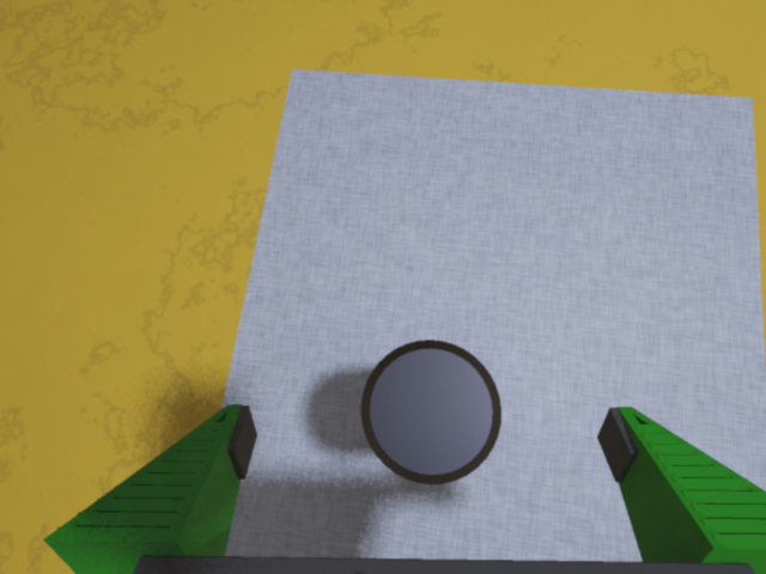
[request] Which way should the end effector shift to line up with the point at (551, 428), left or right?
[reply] right
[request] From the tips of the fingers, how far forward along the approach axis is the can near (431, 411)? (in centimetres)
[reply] 1.8 centimetres
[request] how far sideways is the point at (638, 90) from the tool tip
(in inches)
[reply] right: 6.7 inches
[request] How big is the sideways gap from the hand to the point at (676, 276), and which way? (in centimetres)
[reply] right: 17.8 centimetres
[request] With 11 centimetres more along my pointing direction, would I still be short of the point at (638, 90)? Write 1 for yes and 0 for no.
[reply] 1
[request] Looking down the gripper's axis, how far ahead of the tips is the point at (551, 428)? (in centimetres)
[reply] 9.0 centimetres
